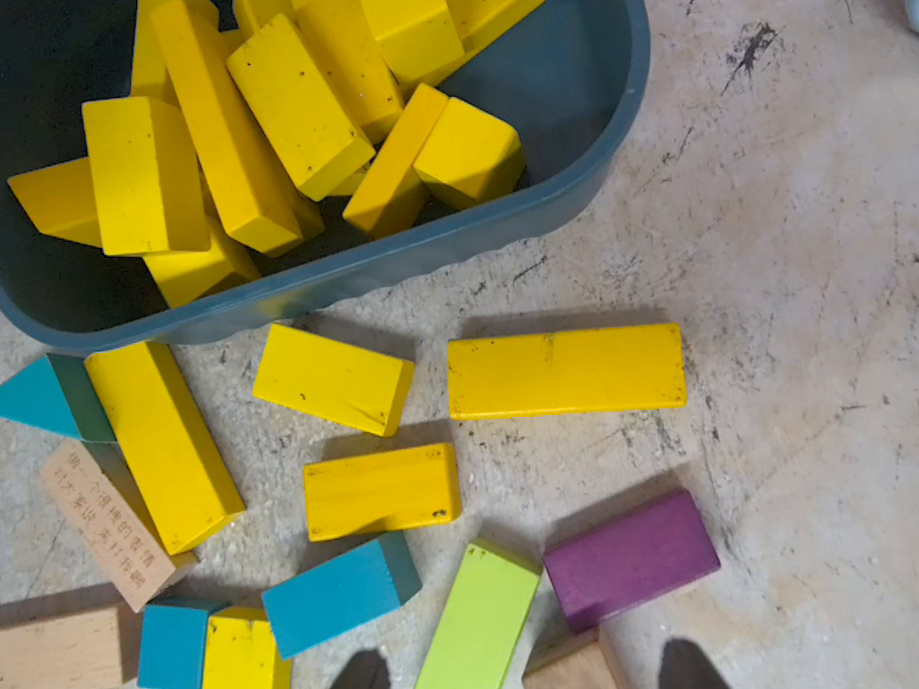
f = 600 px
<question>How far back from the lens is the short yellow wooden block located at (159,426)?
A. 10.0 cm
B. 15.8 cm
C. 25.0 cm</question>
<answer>C</answer>
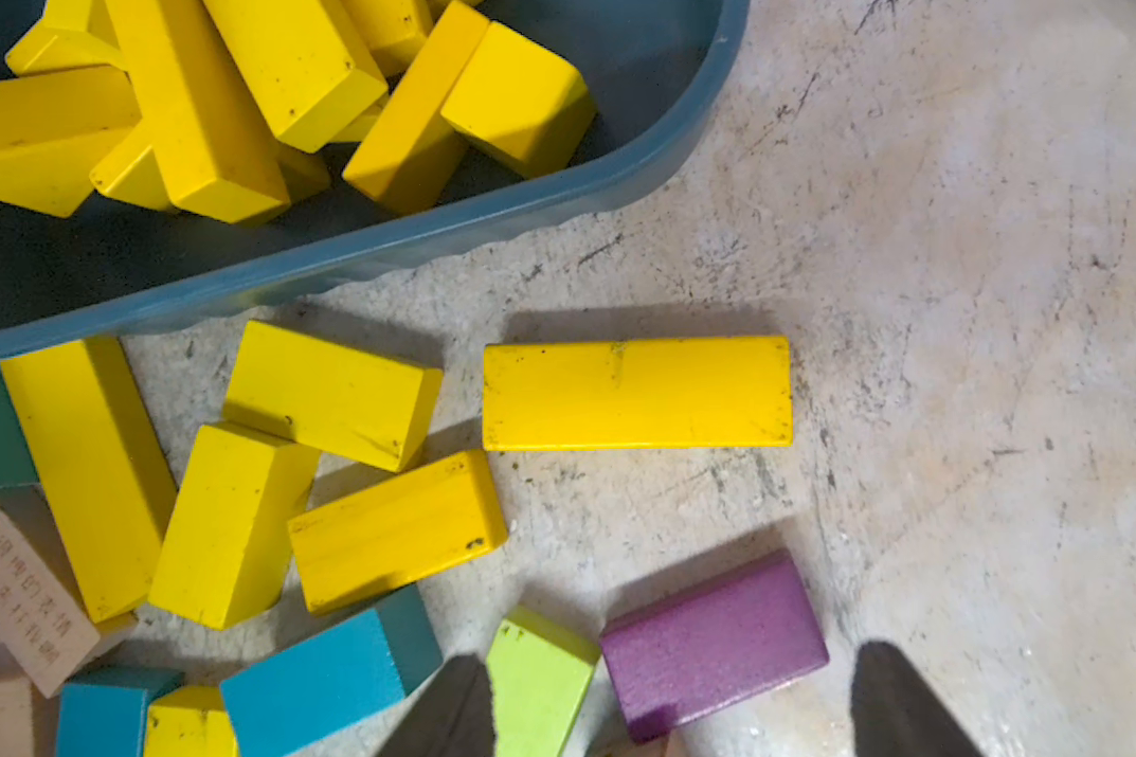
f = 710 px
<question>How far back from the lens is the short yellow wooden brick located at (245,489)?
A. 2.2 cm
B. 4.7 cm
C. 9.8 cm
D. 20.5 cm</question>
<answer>D</answer>
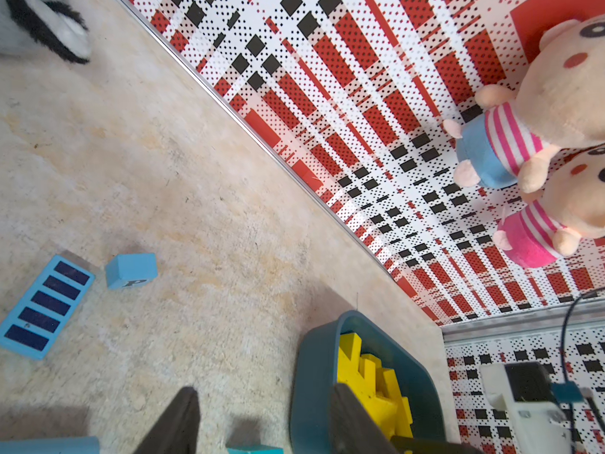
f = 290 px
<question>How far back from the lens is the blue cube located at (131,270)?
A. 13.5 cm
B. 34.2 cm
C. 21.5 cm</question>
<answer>C</answer>
